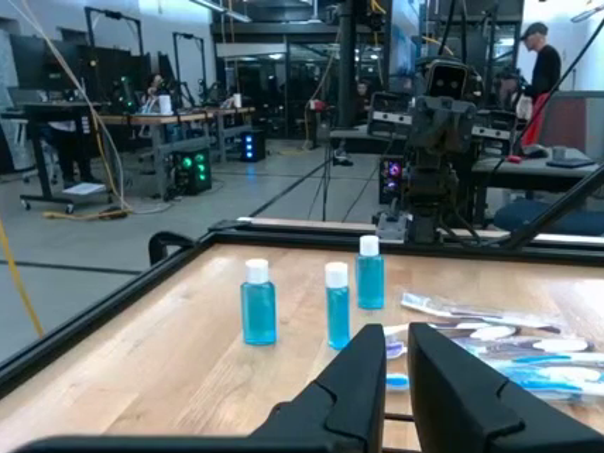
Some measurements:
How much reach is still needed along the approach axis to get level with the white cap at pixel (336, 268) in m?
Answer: 0.326 m.
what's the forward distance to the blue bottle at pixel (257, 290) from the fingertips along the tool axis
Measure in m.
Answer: 0.328 m.
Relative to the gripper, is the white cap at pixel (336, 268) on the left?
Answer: Yep.
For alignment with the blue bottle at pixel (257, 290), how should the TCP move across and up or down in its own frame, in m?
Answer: 0.106 m left and 0.133 m down.
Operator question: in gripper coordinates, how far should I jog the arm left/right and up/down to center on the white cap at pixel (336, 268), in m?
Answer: 0.025 m left and 0.109 m down.
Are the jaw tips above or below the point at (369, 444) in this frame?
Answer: Above.
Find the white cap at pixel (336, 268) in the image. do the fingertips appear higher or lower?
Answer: Lower.
